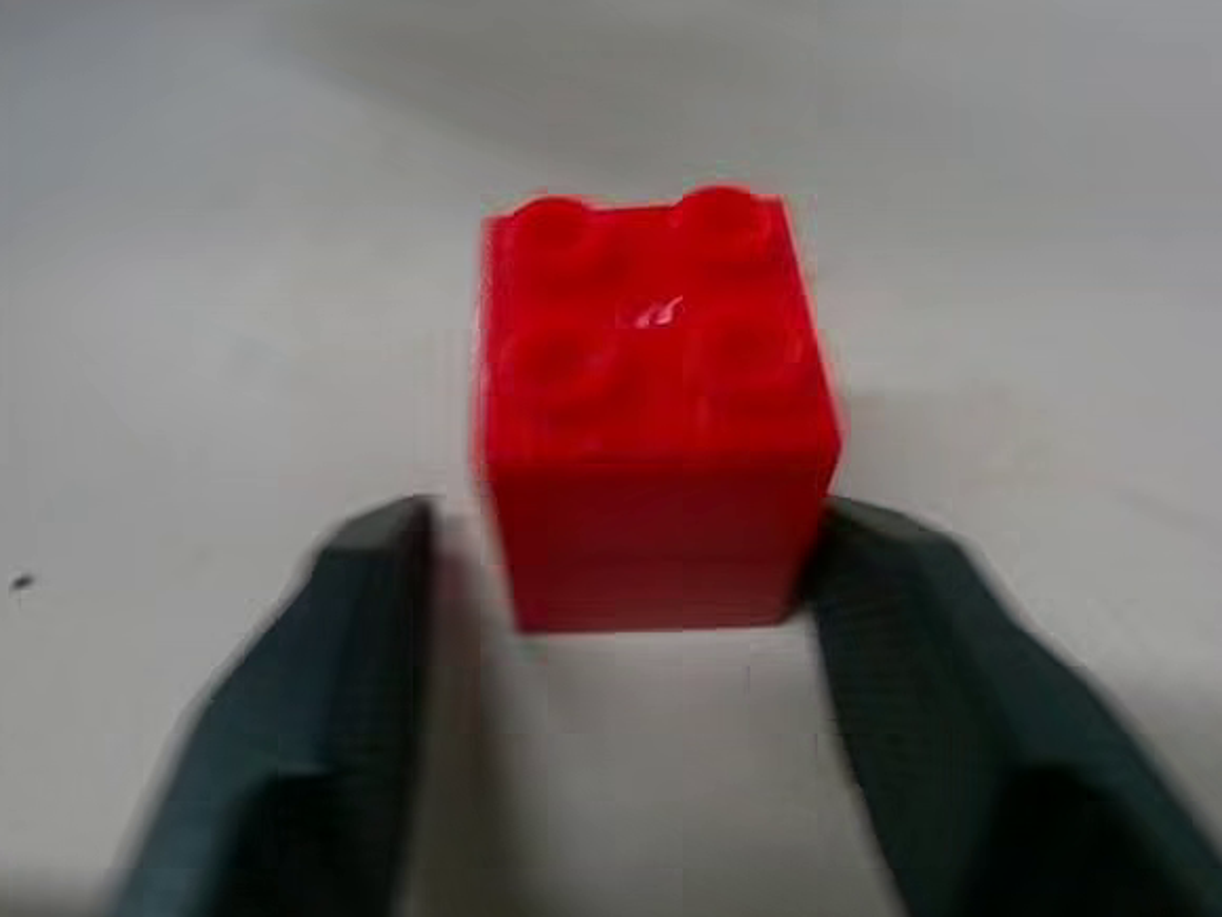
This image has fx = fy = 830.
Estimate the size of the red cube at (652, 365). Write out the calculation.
Physical size ~ 4.9 cm
Edge pixels: (644, 204), (667, 630)
Size in the image = sqrt((667 - 644)**2 + (630 - 204)**2) = 427 px
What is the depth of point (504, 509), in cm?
8.4
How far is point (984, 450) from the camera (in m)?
0.116
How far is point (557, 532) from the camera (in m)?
0.087
